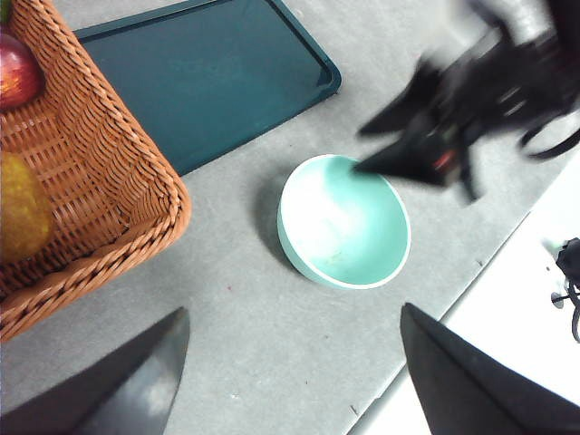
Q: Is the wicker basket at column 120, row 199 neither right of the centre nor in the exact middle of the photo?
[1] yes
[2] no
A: [1]
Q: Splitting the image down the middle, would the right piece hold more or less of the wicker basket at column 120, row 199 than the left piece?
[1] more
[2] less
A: [2]
